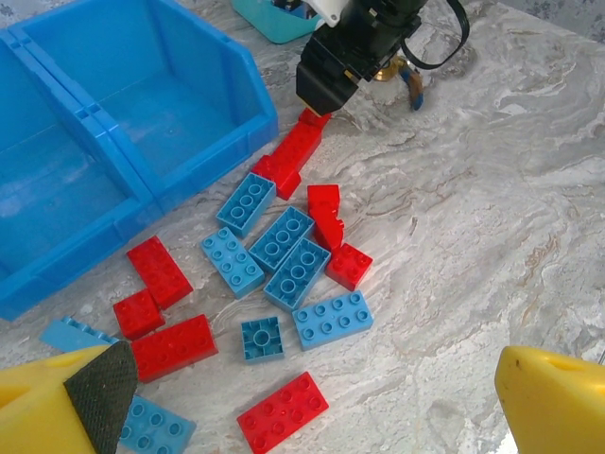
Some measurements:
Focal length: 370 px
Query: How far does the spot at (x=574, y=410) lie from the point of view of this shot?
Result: 2.6in
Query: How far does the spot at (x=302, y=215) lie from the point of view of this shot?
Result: 14.3in
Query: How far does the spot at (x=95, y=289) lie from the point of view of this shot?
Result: 13.6in
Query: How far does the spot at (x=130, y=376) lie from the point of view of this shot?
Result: 3.7in
